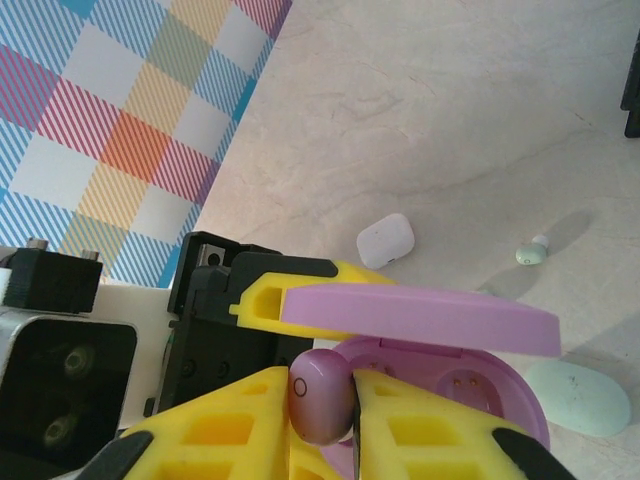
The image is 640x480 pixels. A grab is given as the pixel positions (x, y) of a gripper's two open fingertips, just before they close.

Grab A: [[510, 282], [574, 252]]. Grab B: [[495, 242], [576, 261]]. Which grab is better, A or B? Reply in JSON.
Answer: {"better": "B", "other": "slips"}

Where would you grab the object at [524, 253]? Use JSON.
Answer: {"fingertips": [[516, 238], [550, 273]]}

